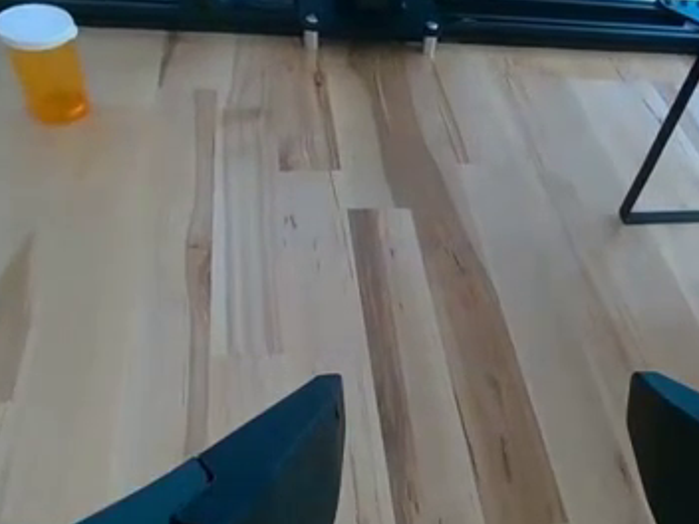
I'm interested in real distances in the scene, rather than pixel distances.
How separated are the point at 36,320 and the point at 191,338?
0.081 meters

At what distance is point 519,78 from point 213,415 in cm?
40.4

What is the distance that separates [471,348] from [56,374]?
0.727 feet

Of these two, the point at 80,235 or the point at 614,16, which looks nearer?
the point at 80,235

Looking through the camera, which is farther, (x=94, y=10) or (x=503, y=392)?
(x=94, y=10)

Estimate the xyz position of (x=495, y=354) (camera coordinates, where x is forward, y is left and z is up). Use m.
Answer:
(0.370, -0.087, -0.054)

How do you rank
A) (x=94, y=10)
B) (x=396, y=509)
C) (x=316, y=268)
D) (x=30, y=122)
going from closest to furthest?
(x=396, y=509) < (x=316, y=268) < (x=30, y=122) < (x=94, y=10)

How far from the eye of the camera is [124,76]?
20.51 inches

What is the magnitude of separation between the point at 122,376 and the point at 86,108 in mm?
226

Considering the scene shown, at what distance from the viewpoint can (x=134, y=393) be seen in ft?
1.119

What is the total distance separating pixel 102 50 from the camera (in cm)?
53.9

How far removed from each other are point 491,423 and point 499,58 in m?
0.377

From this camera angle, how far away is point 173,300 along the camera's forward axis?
1.254 feet

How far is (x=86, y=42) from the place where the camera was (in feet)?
1.790

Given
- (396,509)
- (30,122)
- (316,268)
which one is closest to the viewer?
(396,509)

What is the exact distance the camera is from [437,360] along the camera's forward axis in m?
0.365

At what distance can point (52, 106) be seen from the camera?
1.531 ft

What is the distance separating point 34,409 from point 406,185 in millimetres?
266

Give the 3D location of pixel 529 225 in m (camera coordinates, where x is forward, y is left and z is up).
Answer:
(0.446, -0.128, 0.026)

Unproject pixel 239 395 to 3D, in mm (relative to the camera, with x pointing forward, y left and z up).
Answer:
(344, 56, -70)

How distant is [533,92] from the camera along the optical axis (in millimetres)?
557

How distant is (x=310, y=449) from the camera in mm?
84

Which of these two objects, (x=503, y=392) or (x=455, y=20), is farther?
(x=455, y=20)
